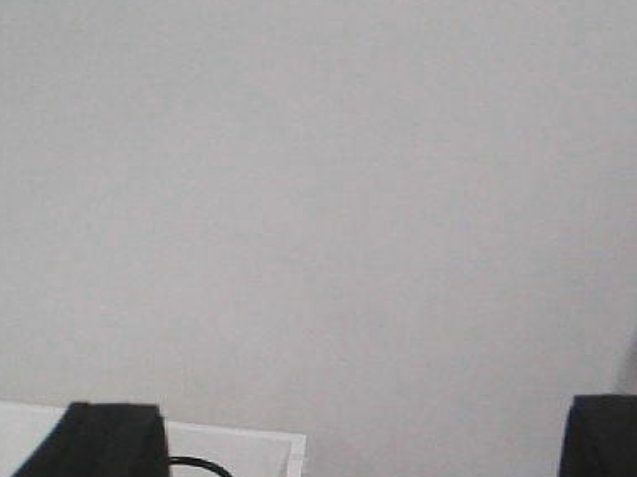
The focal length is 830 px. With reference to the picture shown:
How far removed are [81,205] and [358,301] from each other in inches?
9.79

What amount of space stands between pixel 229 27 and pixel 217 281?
214 mm

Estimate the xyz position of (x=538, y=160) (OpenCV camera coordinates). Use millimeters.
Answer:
(184, -65, 682)

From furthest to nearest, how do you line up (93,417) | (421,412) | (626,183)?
1. (421,412)
2. (626,183)
3. (93,417)

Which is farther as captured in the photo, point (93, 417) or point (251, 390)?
point (251, 390)

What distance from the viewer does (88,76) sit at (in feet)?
2.259

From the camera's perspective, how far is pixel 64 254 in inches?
28.63

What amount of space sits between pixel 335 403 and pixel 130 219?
24.2cm

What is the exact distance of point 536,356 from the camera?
72.4cm

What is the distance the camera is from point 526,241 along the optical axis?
27.53 inches

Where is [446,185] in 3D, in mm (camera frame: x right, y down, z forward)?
(107, -44, 692)

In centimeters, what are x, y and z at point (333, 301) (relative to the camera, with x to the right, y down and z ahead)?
(1.3, 5.5, 72.3)

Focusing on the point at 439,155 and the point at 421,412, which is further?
the point at 421,412

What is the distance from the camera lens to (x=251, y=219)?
709mm

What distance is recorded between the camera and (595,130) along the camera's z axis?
0.673m

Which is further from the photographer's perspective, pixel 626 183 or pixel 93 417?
pixel 626 183

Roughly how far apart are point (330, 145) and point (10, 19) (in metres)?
0.272

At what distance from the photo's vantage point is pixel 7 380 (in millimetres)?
760

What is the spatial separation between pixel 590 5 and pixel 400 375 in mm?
350

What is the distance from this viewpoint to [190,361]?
2.443 feet

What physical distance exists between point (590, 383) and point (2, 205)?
1.737 ft

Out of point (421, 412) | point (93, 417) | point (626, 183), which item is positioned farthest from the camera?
point (421, 412)

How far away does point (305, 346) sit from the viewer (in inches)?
28.93
